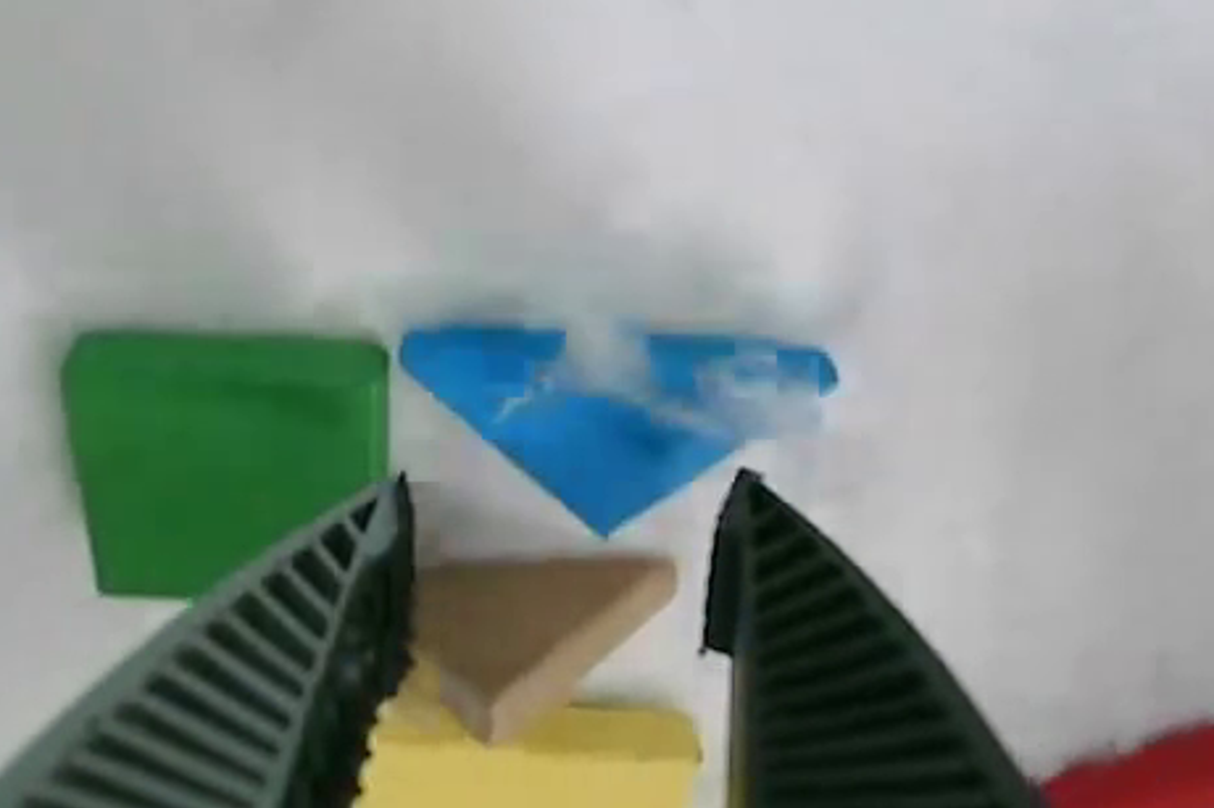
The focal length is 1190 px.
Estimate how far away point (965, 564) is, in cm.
15.1
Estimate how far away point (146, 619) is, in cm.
15.8
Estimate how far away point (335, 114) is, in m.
0.116
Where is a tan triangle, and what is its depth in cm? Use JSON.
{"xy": [514, 630], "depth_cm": 13.8}
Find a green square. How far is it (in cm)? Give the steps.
Location: (214, 443)
Opposite edges: (75, 462), (386, 469)
Size in the image = sqrt((386 - 75)^2 + (469 - 462)^2) = 311 px
Physical size: about 3.4 cm
Distance from the camera = focal length * physical size / size in the image = 1190 * 3.4 / 311 = 13.0 cm
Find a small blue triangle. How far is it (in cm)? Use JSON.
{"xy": [607, 451], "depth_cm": 13.1}
